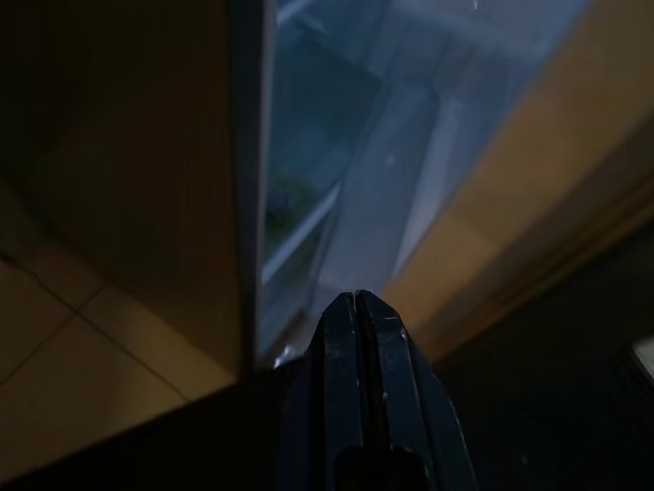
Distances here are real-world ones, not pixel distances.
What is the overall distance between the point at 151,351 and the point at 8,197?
1.193ft

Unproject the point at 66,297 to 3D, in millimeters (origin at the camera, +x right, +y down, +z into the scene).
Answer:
(-468, 93, 791)

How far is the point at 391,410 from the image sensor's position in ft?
0.235

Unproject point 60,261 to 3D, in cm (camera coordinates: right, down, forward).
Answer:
(-49.3, 3.0, 81.8)

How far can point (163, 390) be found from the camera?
0.739m

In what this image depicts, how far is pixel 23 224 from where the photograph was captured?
81.1 centimetres

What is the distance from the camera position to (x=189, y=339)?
765mm

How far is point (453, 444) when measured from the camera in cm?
6.8

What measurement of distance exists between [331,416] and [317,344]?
0.052ft

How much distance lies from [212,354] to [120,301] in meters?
0.206

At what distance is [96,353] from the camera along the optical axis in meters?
0.754

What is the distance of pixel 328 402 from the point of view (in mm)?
75

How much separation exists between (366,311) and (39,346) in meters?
0.840

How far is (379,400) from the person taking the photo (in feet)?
0.241

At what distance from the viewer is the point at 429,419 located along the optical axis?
0.071 meters

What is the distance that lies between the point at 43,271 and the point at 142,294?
220 millimetres

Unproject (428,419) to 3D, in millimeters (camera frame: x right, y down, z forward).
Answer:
(16, 28, 71)
